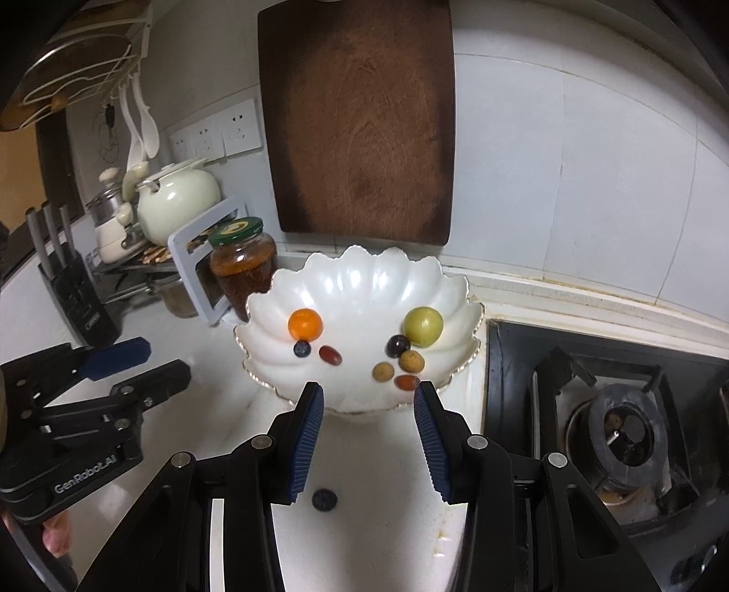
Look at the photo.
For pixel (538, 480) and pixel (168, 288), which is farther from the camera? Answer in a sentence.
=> Of the pair pixel (538, 480) and pixel (168, 288), the one farther out is pixel (168, 288).
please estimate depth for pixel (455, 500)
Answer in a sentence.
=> The photo places pixel (455, 500) at a depth of 6.3 cm.
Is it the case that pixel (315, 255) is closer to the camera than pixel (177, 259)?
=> No.
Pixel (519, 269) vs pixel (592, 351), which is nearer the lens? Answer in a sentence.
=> Between pixel (519, 269) and pixel (592, 351), the one closer to the camera is pixel (592, 351).
